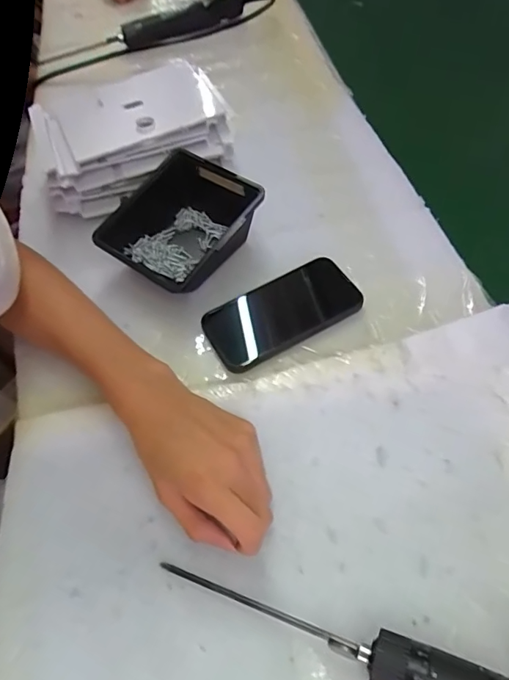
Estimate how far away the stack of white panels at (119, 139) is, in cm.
54.0
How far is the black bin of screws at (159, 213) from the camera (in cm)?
49.1
